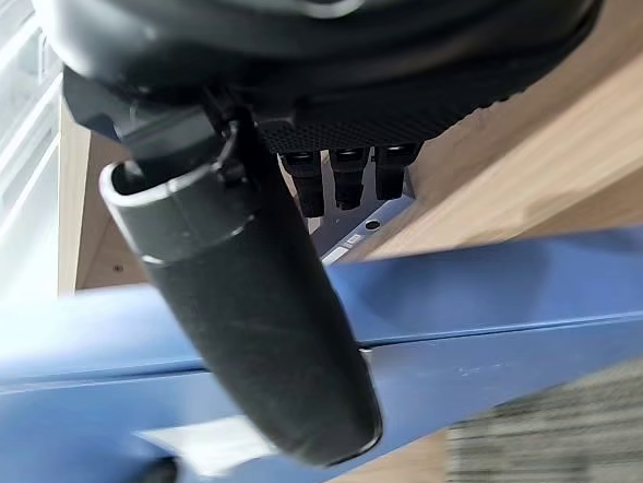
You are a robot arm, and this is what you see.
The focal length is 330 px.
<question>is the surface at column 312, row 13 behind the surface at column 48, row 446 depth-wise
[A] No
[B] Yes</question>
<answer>A</answer>
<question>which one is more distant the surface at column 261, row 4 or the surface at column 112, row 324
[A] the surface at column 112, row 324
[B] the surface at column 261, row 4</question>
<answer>A</answer>
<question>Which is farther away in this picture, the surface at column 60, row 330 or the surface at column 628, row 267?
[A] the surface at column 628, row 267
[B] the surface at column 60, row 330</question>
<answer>A</answer>
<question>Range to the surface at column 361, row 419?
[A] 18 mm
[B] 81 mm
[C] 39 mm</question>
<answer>B</answer>
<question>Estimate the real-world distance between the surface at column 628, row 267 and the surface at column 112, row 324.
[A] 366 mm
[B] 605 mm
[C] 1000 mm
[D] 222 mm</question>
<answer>D</answer>
